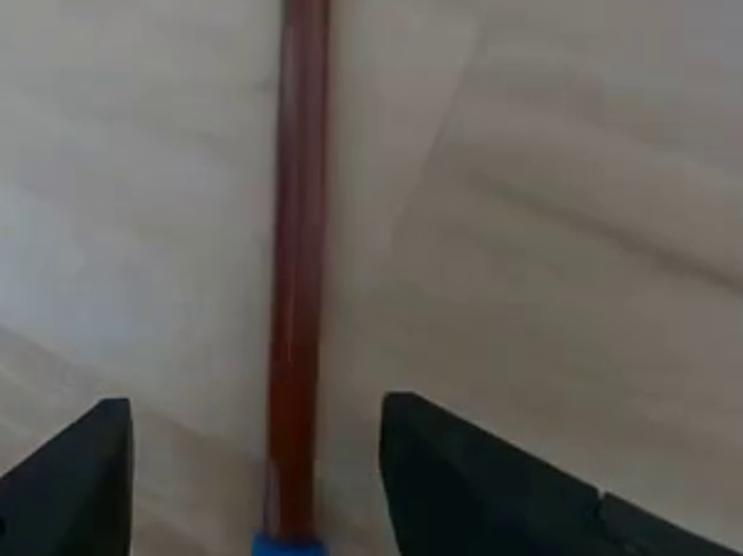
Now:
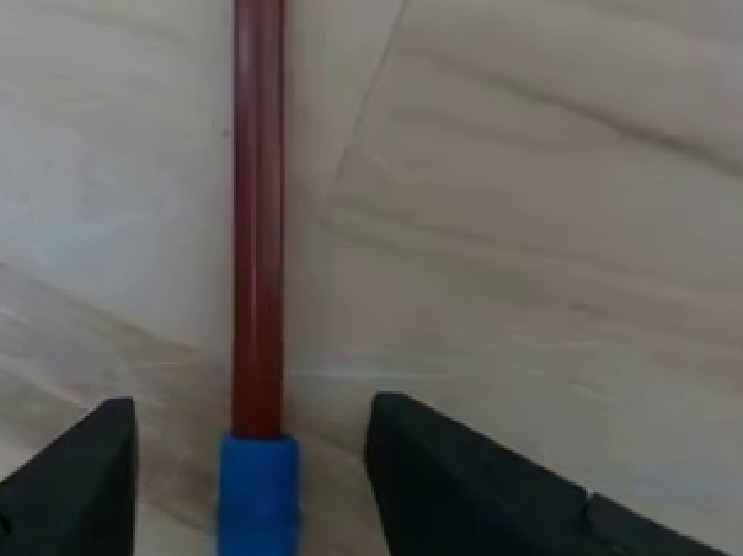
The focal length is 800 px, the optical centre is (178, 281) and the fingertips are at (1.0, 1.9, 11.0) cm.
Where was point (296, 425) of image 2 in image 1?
[325, 523]
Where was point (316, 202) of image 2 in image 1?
[345, 307]
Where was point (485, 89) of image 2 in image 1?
[518, 210]
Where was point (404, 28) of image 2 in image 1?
[443, 146]
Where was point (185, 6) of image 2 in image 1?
[232, 118]
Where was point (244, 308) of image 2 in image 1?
[278, 389]
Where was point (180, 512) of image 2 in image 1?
out of view
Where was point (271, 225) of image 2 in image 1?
[308, 302]
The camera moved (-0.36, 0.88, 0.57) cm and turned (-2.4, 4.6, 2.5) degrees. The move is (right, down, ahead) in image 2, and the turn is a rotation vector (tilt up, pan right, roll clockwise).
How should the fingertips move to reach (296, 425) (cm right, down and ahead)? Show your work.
Same point in image 1: (325, 523)
Lens distortion: small
Corrected for the turn = (325, 523) rotated by (2.4, -4.6, -2.5) degrees = (268, 479)
Parallax in y = 479 − 425 = 54 px
Pixels from centre = 479 − 281 = 198 px
Depth = (focal length × move down − pixels from centre × move ahead) / parallax = (800 × 0.88 − 198 × 0.57) / 54 = (704 − 112.86) / 54 = 591.14 / 54 = 10.9 cm
Right of the camera = (x − centre x) × depth / focal length = (296 − 178) × 10.9 / 800 = 1.6 cm
Down from the camera = (y − centre y) × depth / focal length = (425 − 281) × 10.9 / 800 = 2.0 cm
From the fingertips = (right, down, depth) − fingertips = (1.6, 2.0, 10.9) − (1.0, 1.9, 11.0) = (0.6, 0.1, -0.1) cm
If I closed now, would that point be between the fingertips? yes
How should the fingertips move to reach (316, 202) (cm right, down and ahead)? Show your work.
Same point in image 1: (345, 307)
Lens distortion: small
Corrected for the turn = (345, 307) rotated by (2.4, -4.6, -2.5) degrees = (279, 268)
Parallax in y = 268 − 202 = 66 px
Pixels from centre = 268 − 281 = -13 px
Depth = (focal length × move down − pixels from centre × move ahead) / parallax = (800 × 0.88 − (-13) × 0.57) / 66 = (704 − (-7.41)) / 66 = 711.41 / 66 = 10.8 cm
Right of the camera = (x − centre x) × depth / focal length = (316 − 178) × 10.8 / 800 = 1.9 cm
Down from the camera = (y − centre y) × depth / focal length = (202 − 281) × 10.8 / 800 = -1.1 cm
From the fingertips = (right, down, depth) − fingertips = (1.9, -1.1, 10.8) − (1.0, 1.9, 11.0) = (0.9, -3.0, -0.2) cm
If I closed now, would that point be between the fingertips? no
